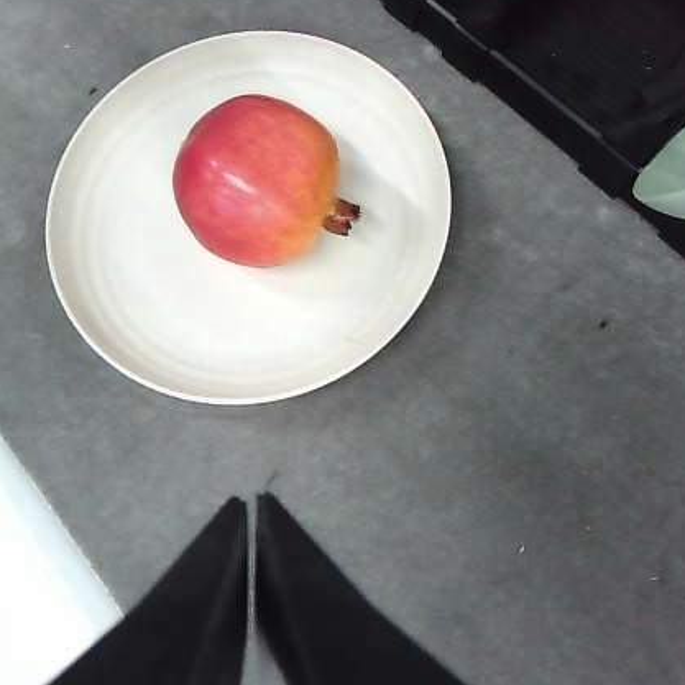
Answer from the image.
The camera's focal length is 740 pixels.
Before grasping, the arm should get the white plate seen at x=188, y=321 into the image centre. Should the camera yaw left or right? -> left
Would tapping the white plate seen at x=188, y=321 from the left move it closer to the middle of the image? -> yes
